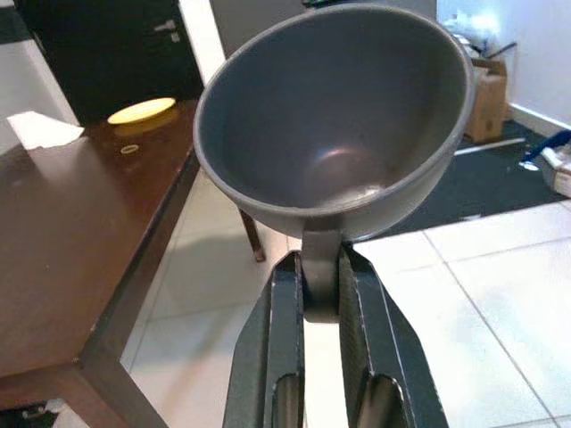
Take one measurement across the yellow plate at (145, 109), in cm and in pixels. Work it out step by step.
True size ≈ 20.4 cm
Opposite edges: (108, 122), (174, 100)
Apparent size = √((174 − 108)² + (122 − 100)²) = 70 px
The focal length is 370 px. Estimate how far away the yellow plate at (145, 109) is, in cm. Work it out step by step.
Depth = focal length × true size ÷ apparent size = 370 × 20.4 ÷ 70 = 107.8 cm
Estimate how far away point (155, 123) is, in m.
1.005
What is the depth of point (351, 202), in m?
0.090
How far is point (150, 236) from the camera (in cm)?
51.4
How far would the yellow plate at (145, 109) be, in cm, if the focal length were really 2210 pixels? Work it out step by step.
Depth = focal length × true size ÷ apparent size = 2210 × 20.4 ÷ 70 = 644.1 cm
